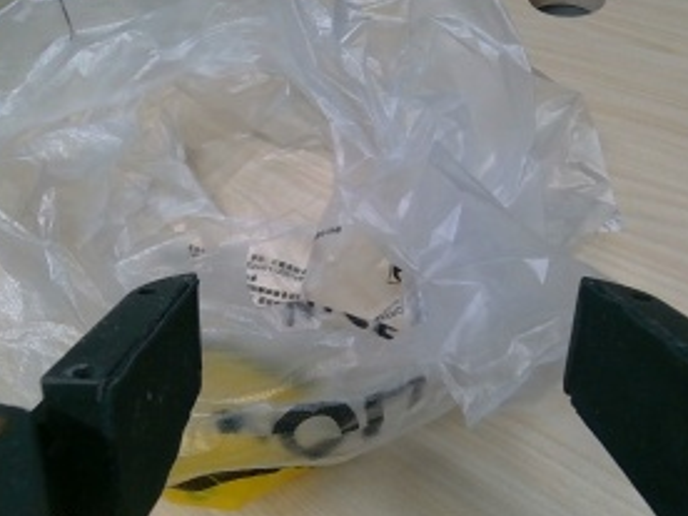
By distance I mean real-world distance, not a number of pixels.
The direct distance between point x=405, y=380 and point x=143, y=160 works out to 17.7 cm.
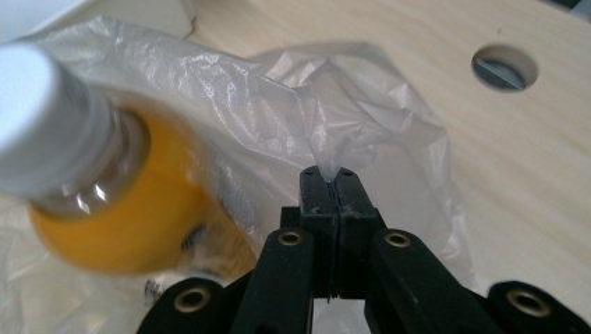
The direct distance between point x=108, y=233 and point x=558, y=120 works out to 28.7 cm.
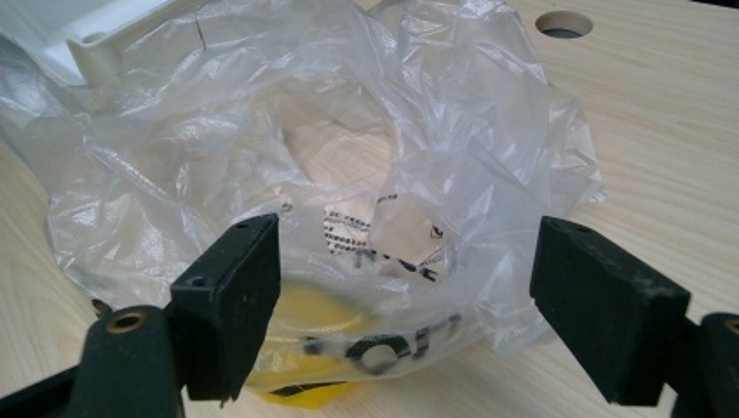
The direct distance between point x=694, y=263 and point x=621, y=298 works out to 18.8 cm.
